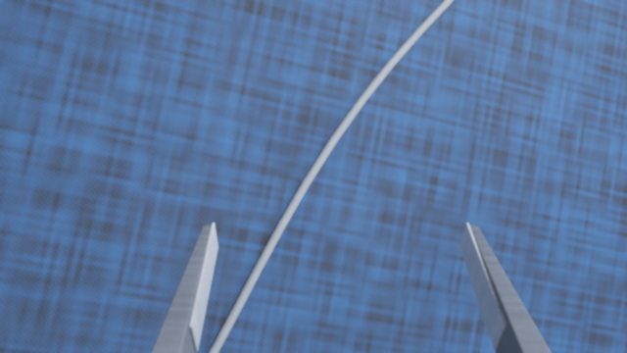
Input: I'd like the distance from the camera to point (536, 242). (Unit: centimeters) Roughly is fine. Answer in JSON.
Output: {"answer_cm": 29}
Input: I'd like the distance from the camera to point (568, 208). (Unit: centimeters) Roughly is fine. Answer in JSON.
Output: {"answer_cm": 29}
Input: I'd like the distance from the camera to point (65, 128). (Unit: centimeters) Roughly is fine. Answer in JSON.
Output: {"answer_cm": 23}
Input: I'd like the distance from the camera to point (586, 316). (Unit: centimeters) Roughly is fine. Answer in JSON.
Output: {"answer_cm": 29}
Input: I'd like the distance from the camera to point (527, 246). (Unit: centimeters) Roughly is fine. Answer in JSON.
Output: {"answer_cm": 28}
Input: I'd like the distance from the camera to point (2, 106). (Unit: centimeters) Roughly is fine. Answer in JSON.
Output: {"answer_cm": 23}
